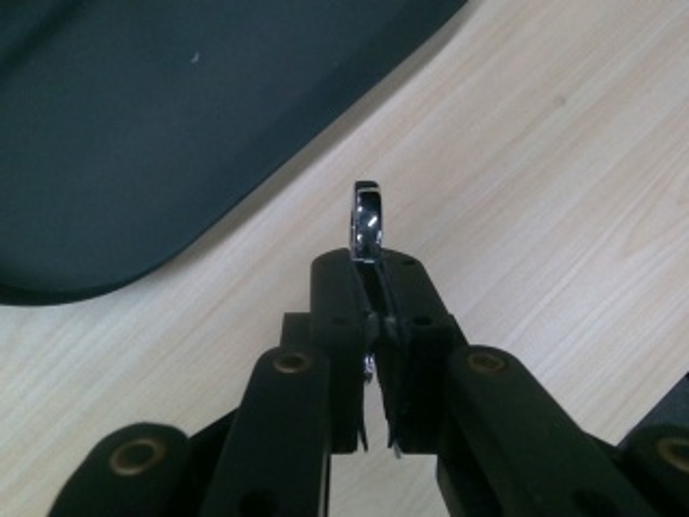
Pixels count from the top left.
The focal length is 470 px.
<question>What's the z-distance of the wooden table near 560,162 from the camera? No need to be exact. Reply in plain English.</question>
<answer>Around 0.23 meters.</answer>
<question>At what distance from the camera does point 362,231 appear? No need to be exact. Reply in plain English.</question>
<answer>It's 0.11 meters away.</answer>
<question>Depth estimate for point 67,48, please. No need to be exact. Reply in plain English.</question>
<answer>Roughly 0.18 meters from the viewpoint.</answer>
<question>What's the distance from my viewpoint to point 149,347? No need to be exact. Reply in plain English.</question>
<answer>About 0.20 meters from the camera.</answer>
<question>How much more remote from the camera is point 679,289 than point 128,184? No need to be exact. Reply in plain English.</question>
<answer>0.06 meters more distance.</answer>
